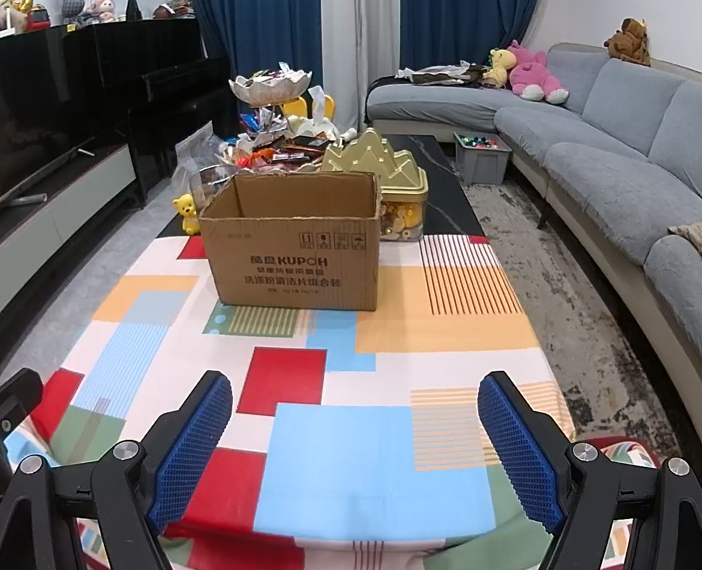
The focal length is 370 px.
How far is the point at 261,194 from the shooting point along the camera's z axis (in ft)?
1.890

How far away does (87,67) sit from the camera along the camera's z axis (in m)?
1.329

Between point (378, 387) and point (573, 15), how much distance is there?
3144 millimetres

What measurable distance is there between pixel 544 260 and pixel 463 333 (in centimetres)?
101.1

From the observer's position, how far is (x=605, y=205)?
0.879 m

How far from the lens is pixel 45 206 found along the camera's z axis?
1078mm

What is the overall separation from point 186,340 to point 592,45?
297.0 cm

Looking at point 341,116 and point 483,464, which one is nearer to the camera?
point 483,464

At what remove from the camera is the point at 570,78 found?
1.835 metres

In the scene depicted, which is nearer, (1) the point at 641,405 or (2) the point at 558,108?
(1) the point at 641,405

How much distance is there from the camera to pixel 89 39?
123.4 centimetres

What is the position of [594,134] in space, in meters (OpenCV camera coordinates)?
(1.173, -0.711, 1.388)

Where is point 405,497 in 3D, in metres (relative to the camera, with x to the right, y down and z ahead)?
(0.051, 0.203, 0.310)

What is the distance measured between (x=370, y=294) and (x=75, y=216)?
1.493 metres

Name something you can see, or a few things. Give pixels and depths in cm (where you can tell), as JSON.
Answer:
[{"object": "open cardboard box", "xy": [293, 242], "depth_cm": 45.9}, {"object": "gold tin", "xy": [385, 182]}, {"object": "snacks", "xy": [284, 149], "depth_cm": 72.7}]

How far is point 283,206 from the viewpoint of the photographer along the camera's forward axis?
58.6 cm

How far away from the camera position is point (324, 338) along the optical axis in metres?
0.485

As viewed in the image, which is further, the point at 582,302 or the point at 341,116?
the point at 341,116
